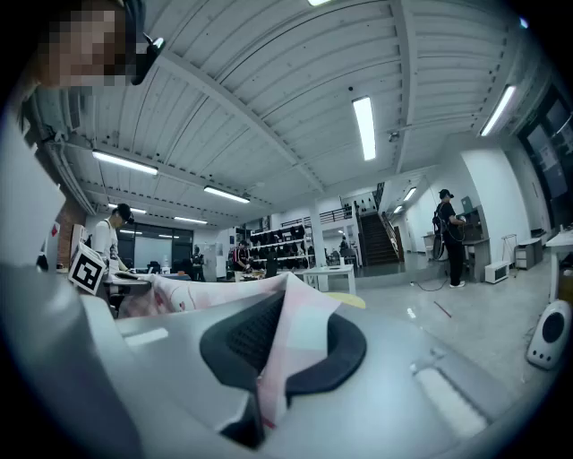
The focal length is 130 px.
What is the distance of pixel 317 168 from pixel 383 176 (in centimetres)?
175.4

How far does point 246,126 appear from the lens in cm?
164.3

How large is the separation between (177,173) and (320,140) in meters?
2.786

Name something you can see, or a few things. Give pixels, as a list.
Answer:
- cloth (291, 345)

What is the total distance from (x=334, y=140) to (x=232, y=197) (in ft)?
8.042

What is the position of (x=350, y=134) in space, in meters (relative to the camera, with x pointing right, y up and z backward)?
(1.007, 1.508, -1.902)

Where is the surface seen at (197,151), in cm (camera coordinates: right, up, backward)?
(-160.0, 126.9, -187.2)

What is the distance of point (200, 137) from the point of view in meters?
1.628

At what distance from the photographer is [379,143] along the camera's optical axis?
205.7cm

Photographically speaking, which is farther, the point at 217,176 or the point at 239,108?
the point at 217,176

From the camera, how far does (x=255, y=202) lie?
402.7 centimetres

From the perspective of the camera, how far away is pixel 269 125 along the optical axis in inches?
65.80

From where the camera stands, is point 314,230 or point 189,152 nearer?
point 189,152

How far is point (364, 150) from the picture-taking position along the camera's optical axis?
173.0 centimetres

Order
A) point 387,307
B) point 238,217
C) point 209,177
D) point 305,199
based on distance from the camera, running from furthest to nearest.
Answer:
1. point 238,217
2. point 305,199
3. point 209,177
4. point 387,307

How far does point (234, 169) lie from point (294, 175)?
1.350 metres

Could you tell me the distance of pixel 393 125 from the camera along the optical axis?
157.8 centimetres

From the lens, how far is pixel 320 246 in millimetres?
3584
